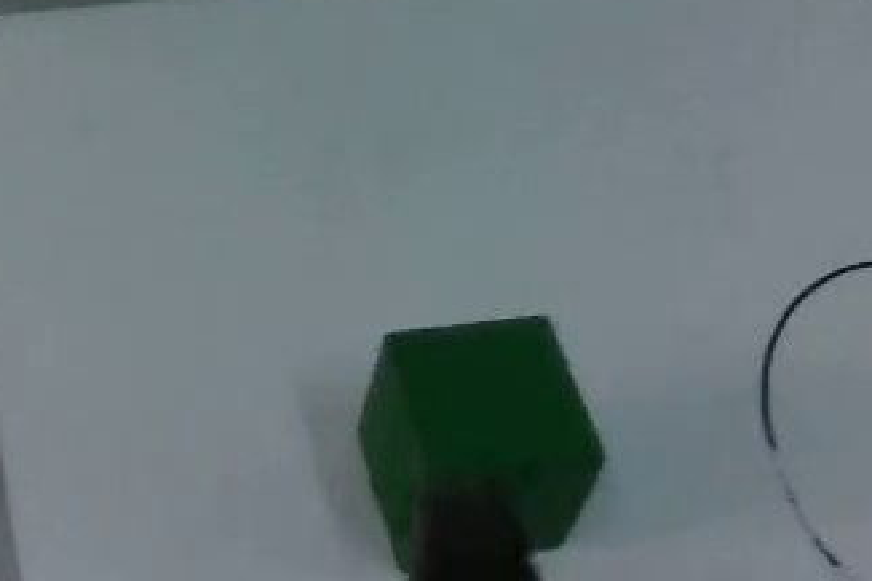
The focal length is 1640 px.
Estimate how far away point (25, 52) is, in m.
0.591
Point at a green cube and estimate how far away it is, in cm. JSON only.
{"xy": [472, 402], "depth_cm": 44.1}
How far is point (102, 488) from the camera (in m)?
0.470
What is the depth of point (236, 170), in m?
0.563
